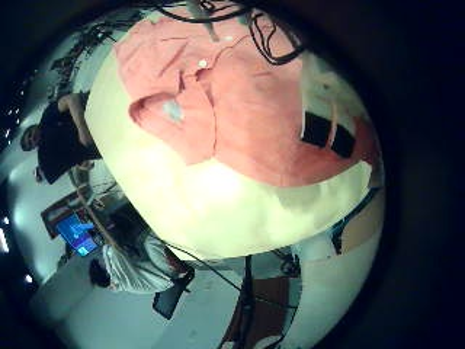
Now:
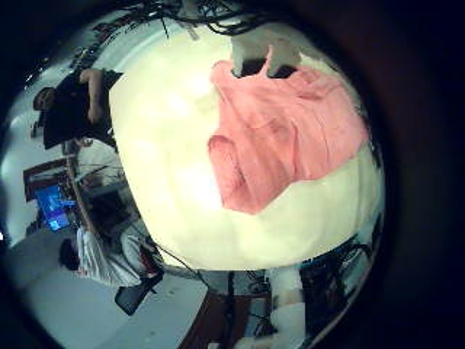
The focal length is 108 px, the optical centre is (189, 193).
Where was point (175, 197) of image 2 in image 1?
[159, 185]
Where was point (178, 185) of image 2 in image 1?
[157, 172]
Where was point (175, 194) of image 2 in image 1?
[158, 182]
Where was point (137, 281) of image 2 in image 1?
[169, 283]
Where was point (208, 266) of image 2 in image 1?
[221, 255]
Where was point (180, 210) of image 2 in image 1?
[169, 198]
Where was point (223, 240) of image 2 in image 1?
[223, 220]
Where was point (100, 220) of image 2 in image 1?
[124, 234]
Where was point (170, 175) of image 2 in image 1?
[147, 165]
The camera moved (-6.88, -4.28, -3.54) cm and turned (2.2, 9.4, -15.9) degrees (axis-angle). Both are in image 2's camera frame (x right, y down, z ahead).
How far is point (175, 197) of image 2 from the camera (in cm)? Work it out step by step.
Match in image 1: (159, 185)
Lens distortion: small
Corrected for the turn = (159, 185) rotated by (-2.2, -9.4, 15.9) degrees = (142, 178)
Disparity in x = 142 − 175 = -33 px
Pixels from centre = 142 − 189 = -47 px
Depth = (focal length × move right − pixels from centre × move ahead) / disparity = (108 × (-6.88) − (-47) × (-3.54)) / (-33) = (-743.04 − 166.38) / (-33) = -909.42 / (-33) = 27.6 cm
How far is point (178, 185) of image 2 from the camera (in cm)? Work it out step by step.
Match in image 1: (157, 172)
Lens distortion: small
Corrected for the turn = (157, 172) rotated by (-2.2, -9.4, 15.9) degrees = (144, 164)
Disparity in x = 144 − 178 = -34 px
Pixels from centre = 144 − 189 = -45 px
Depth = (focal length × move right − pixels from centre × move ahead) / disparity = (108 × (-6.88) − (-45) × (-3.54)) / (-34) = (-743.04 − 159.3) / (-34) = -902.34 / (-34) = 26.5 cm
